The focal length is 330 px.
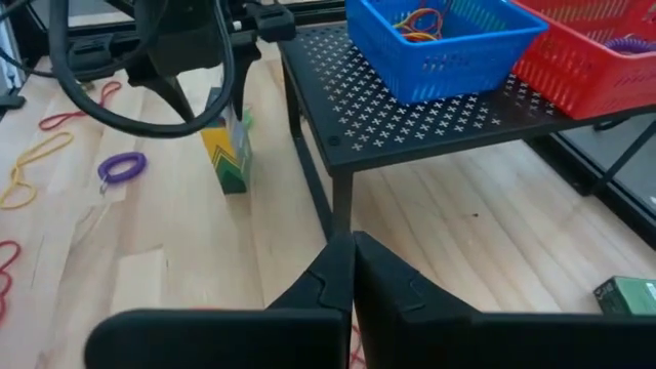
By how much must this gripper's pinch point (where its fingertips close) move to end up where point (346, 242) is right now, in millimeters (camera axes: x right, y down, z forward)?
(-5, -3, -17)

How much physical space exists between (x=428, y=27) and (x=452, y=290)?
26.0cm

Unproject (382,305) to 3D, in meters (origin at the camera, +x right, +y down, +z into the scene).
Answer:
(0.012, 0.025, 0.069)

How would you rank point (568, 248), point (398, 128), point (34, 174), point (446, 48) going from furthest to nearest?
point (34, 174), point (568, 248), point (398, 128), point (446, 48)

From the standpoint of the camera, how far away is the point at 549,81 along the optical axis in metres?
0.26

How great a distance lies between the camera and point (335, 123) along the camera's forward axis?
249 millimetres

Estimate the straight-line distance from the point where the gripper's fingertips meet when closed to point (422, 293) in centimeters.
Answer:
4.5

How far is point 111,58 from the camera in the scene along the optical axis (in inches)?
9.95

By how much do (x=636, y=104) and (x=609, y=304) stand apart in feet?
0.55

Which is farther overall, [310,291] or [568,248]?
[568,248]

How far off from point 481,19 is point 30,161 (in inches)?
21.27

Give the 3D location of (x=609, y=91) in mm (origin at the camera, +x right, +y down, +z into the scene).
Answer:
(193, -65, 223)

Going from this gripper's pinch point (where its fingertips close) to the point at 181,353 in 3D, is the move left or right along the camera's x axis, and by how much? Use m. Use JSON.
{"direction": "left", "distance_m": 0.026}

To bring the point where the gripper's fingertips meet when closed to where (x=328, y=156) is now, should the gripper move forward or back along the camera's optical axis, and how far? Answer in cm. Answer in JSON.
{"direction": "forward", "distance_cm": 11.6}

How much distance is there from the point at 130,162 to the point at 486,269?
1.401 ft

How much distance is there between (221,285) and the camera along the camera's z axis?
0.31 m

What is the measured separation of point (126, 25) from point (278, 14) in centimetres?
53.6

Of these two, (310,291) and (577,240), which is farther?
(577,240)

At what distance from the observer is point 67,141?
442 millimetres

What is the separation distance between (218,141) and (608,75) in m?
0.30

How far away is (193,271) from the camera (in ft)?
1.04

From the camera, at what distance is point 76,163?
417mm

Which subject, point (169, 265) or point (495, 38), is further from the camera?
point (169, 265)

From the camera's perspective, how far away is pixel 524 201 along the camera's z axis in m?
0.37

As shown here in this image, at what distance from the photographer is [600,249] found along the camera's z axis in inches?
13.06

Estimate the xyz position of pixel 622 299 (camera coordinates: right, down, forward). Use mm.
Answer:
(244, 93, 269)

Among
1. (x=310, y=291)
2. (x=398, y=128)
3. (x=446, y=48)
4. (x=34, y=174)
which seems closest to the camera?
(x=310, y=291)
